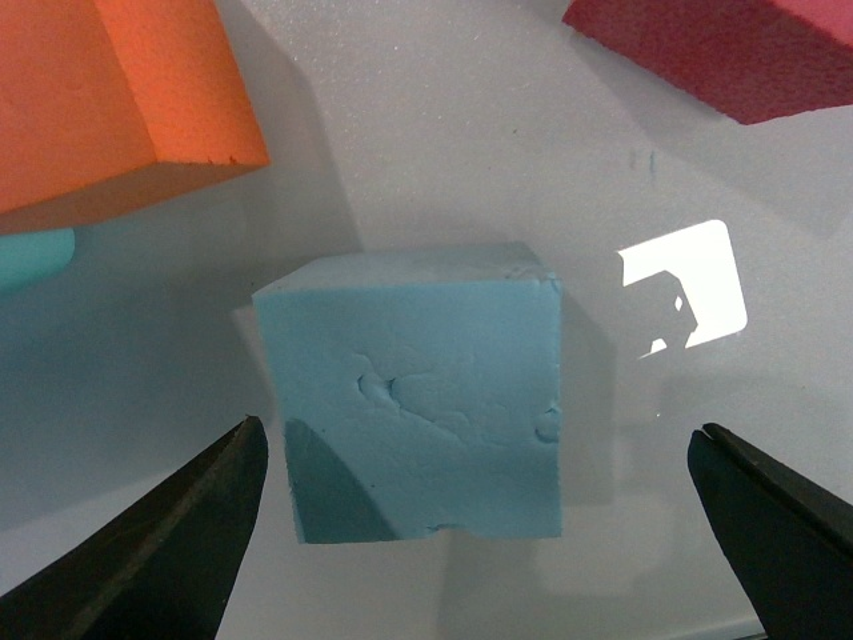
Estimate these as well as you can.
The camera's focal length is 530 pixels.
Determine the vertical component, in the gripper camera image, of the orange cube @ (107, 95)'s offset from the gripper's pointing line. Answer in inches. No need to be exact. In the eye-in-hand camera, the up/down gap between the gripper's aim and the orange cube @ (107, 95) is 2 inches up.
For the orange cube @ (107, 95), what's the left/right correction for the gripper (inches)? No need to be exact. The horizontal offset in the image from the tool tip to the orange cube @ (107, 95) is 3 inches left.
